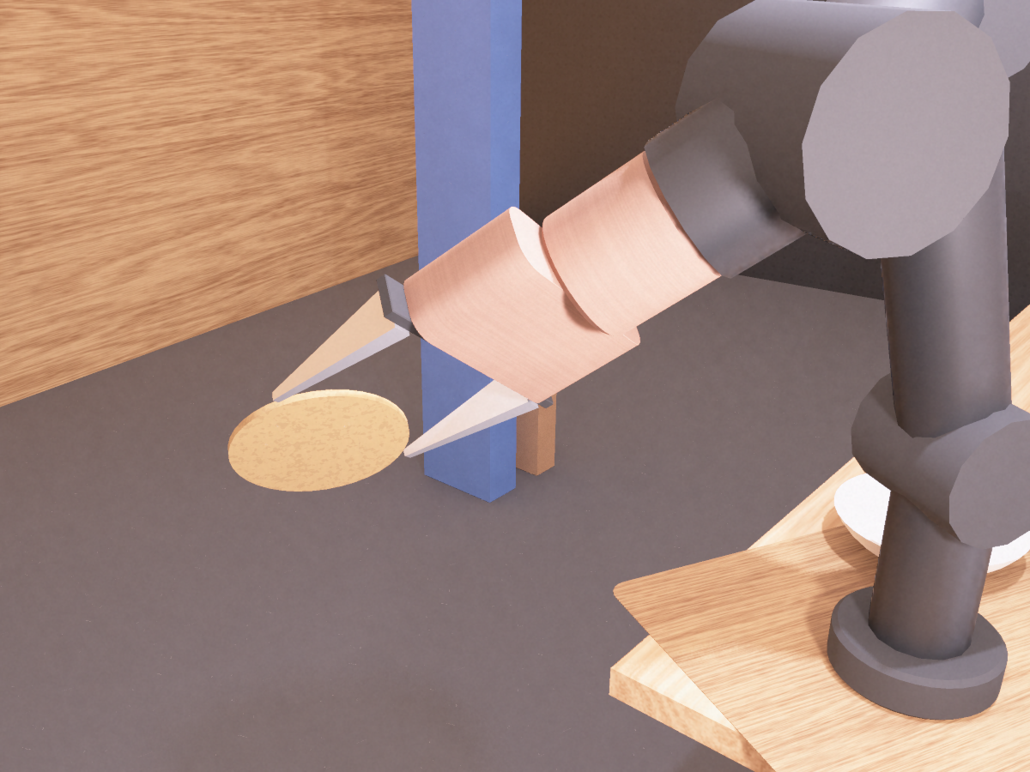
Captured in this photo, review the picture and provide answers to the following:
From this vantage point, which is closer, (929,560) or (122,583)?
(929,560)

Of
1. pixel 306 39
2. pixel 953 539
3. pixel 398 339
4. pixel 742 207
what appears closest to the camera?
pixel 742 207

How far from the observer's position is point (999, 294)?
610 mm

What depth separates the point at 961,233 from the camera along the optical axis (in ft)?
1.916

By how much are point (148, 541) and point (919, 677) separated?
191.3 cm

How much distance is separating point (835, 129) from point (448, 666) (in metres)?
1.641

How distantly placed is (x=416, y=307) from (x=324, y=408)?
0.092 m

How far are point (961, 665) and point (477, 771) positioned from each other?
42.58 inches

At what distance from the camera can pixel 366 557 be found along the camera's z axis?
221.4cm

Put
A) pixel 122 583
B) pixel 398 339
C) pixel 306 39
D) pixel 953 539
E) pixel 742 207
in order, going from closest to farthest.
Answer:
pixel 742 207 → pixel 398 339 → pixel 953 539 → pixel 122 583 → pixel 306 39

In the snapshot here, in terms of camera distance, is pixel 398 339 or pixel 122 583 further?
pixel 122 583

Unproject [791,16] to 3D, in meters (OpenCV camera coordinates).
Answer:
(0.113, -0.151, 0.413)

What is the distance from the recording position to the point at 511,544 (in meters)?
2.268

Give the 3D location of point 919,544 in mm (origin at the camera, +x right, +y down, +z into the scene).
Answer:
(278, 109, 694)

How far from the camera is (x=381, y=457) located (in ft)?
1.879

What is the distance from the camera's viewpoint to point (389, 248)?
4256mm

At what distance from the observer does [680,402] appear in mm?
2999

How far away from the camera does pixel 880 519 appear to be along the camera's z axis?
37.64 inches

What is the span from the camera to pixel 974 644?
738 mm

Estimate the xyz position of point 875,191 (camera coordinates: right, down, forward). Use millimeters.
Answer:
(139, -75, 390)

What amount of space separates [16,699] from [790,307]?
293.2cm

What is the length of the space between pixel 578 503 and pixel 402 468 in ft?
1.544

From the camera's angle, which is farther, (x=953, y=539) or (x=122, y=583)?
(x=122, y=583)
